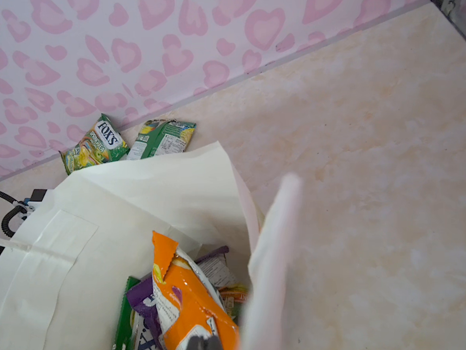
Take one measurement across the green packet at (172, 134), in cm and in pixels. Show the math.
True size ≈ 12.1 cm
Endpoints: (135, 141), (193, 131)
Size in pixels = √((193 - 135)² + (141 - 131)²) = 59 px
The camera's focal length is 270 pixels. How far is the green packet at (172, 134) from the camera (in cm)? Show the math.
Depth = focal length · true size / size in pixels = 270 · 12.1 / 59 = 55.4 cm
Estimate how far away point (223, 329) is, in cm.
20.1
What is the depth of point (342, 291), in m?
0.32
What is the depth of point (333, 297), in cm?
32.4
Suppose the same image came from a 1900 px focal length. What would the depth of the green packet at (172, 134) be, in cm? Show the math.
Depth = focal length · true size / size in pixels = 1900 · 12.1 / 59 = 389.7 cm
